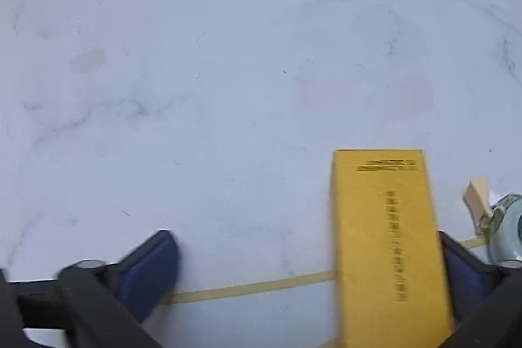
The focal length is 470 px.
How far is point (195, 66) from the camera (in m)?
0.228
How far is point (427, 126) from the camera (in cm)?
20.6
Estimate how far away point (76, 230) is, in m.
0.168
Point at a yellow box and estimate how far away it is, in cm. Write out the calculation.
Position in the image: (391, 270)
Endpoints: (337, 263), (442, 258)
Apparent size = sqrt((442 - 337)**2 + (263 - 258)**2) = 105 px
Actual size ~ 3.1 cm
Depth = focal length * actual size / apparent size = 470 * 3.1 / 105 = 13.9 cm
